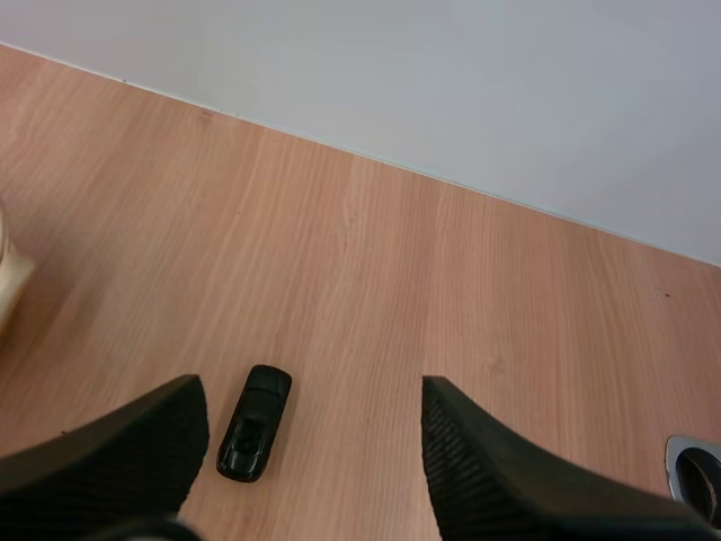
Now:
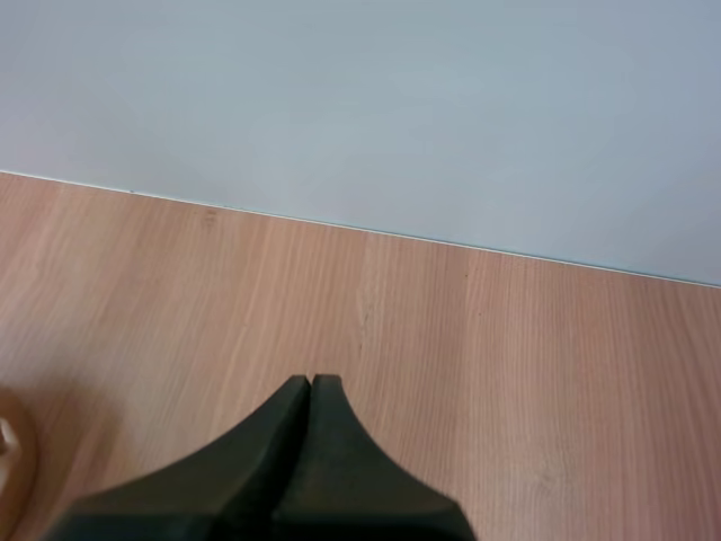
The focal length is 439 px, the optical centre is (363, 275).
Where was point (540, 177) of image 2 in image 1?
[514, 108]
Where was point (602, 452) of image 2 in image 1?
[541, 344]
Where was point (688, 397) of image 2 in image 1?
[603, 311]
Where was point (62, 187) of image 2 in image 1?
[47, 63]
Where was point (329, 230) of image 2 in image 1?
[320, 147]
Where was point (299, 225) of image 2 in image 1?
[292, 139]
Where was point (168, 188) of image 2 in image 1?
[168, 82]
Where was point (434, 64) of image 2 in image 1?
out of view
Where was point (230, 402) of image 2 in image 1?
[223, 275]
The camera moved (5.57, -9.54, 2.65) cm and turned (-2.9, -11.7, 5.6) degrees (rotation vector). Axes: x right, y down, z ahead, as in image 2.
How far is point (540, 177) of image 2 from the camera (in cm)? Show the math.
Same point in image 1: (514, 108)
Lens distortion: small
Corrected for the turn = (514, 108) rotated by (2.9, 11.7, -5.6) degrees = (607, 44)
Shift in y = 44 - 177 = -133 px
Pixels from centre = 44 - 275 = -231 px
Depth = (focal length · move down - pixels from centre · move ahead) / shift = (439 · (-9.54) - (-231) · 2.65) / (-133) = (-4188.06 - (-612.15)) / (-133) = -3575.91 / (-133) = 26.9 cm
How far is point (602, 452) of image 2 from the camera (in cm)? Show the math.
Same point in image 1: (541, 344)
Lens distortion: small
Corrected for the turn = (541, 344) rotated by (2.9, 11.7, -5.6) degrees = (661, 304)
Shift in y = 304 - 452 = -148 px
Pixels from centre = 304 - 275 = 29 px
Depth = (focal length · move down - pixels from centre · move ahead) / shift = (439 · (-9.54) - 29 · 2.65) / (-148) = (-4188.06 - 76.85) / (-148) = -4264.91 / (-148) = 28.8 cm
